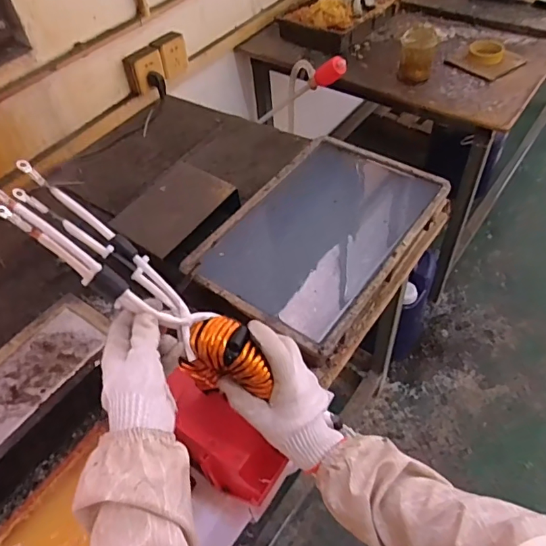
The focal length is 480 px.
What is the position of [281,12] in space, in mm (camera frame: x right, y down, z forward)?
(27, -805, 1491)

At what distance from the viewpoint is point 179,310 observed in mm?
512

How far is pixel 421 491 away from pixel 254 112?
4.670ft

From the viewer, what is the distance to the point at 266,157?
112.3 cm

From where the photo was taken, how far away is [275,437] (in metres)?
0.50

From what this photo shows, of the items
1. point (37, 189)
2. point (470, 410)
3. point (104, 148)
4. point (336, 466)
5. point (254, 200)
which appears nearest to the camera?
point (336, 466)

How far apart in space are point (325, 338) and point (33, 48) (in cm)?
85.2

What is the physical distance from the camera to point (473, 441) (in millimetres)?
1421

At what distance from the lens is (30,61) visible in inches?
39.39

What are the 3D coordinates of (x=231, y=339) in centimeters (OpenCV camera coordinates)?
(-4.2, 6.7, 48.1)

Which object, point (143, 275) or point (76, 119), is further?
point (76, 119)

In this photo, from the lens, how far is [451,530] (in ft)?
1.34

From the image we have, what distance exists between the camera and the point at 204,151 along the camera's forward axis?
1107 millimetres

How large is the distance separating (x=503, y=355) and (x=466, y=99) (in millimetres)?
824

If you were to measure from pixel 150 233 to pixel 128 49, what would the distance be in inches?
22.29

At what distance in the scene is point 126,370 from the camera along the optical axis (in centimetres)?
43.4

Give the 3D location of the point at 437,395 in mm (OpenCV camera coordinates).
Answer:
(516, 385, 1513)

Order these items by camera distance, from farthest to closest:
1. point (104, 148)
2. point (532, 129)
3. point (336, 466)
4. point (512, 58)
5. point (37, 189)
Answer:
point (532, 129) → point (512, 58) → point (104, 148) → point (37, 189) → point (336, 466)

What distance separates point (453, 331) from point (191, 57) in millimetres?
1198

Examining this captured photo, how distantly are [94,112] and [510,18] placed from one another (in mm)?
1265

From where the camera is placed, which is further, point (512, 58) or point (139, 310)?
point (512, 58)

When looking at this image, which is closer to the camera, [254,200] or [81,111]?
[254,200]

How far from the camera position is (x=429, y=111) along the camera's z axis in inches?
46.26
